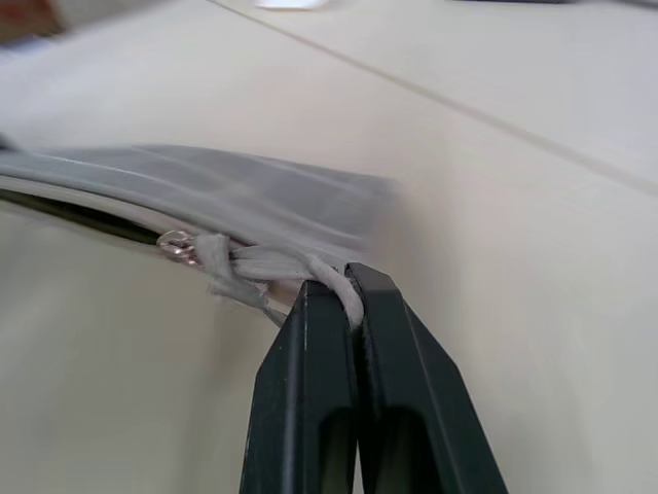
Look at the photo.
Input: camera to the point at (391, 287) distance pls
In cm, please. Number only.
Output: 7.7
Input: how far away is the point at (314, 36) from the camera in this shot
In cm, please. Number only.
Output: 42.3
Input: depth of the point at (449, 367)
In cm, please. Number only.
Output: 6.3
